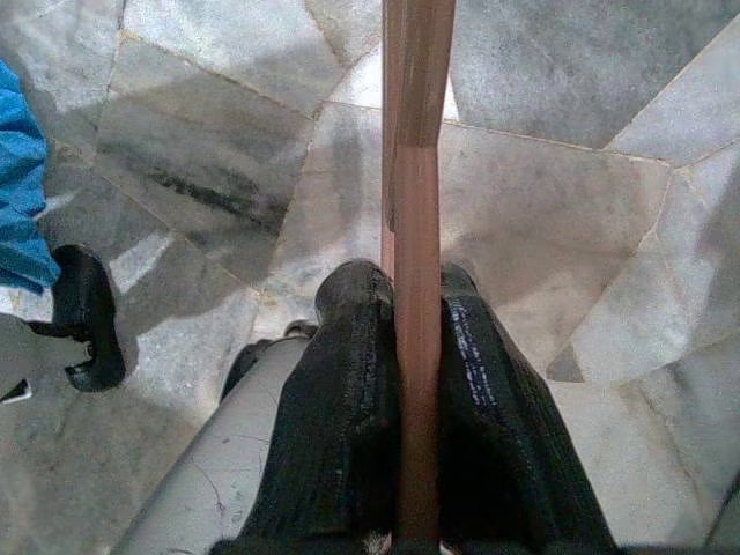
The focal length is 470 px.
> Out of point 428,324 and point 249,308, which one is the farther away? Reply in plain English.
From the camera's viewpoint, the farther of point 428,324 and point 249,308 is point 249,308.
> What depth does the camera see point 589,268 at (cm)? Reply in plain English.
From the look of it, point 589,268 is 65.6 cm from the camera.
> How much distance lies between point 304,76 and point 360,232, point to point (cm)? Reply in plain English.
Straight-line distance, point 304,76 to point 360,232: 21.7 cm.
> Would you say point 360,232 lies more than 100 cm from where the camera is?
no
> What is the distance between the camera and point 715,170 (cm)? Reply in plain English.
In camera coordinates, point 715,170 has a depth of 64.9 cm.
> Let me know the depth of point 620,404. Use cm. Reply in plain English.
Seen from the camera, point 620,404 lies at a depth of 67.9 cm.
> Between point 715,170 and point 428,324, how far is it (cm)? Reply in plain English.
Measured point to point, point 428,324 and point 715,170 are 76.5 cm apart.
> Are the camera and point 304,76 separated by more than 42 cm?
yes
